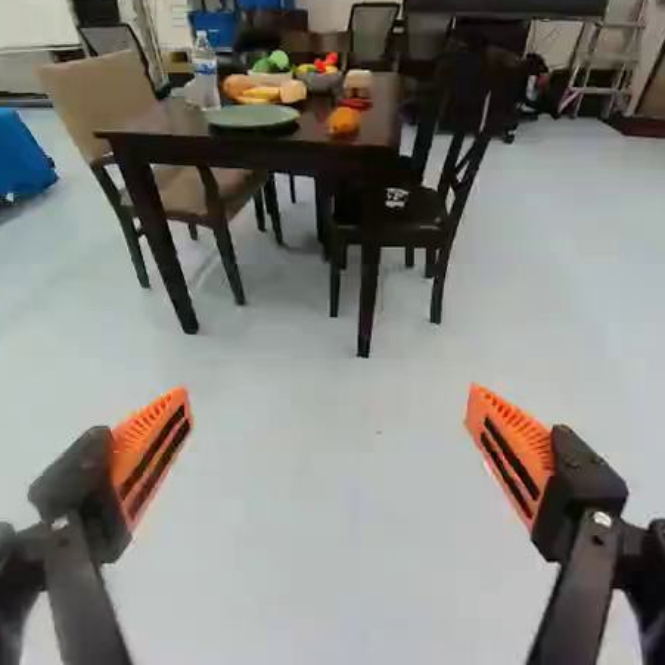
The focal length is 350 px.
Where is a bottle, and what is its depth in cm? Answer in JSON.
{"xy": [204, 56], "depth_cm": 91.3}
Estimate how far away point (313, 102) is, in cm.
113.3
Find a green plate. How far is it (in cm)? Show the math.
Location: (236, 115)
Endpoints: (205, 117), (298, 117)
Apparent size = 298 − 205 = 93 px
Physical size ≈ 24.3 cm
Depth = focal length × physical size ÷ apparent size = 350 × 24.3 ÷ 93 = 91.5 cm
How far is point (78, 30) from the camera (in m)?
2.639
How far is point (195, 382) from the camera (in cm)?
118.2
